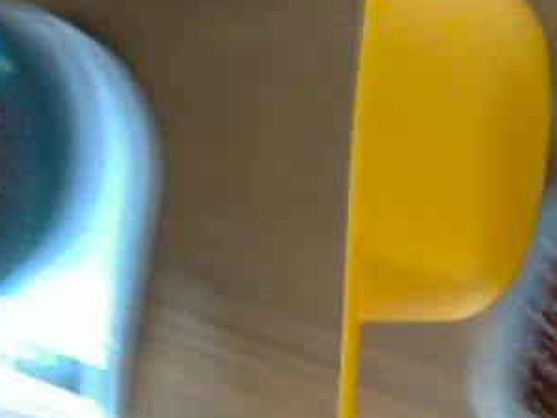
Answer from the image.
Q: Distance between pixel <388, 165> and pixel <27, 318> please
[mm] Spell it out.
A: Three hundred eighteen millimetres.
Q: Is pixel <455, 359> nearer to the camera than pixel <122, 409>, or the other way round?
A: Pixel <455, 359>.
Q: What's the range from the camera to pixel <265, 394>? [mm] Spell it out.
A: Three hundred twenty-five millimetres.
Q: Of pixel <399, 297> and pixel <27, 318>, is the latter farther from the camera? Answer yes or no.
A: Yes.
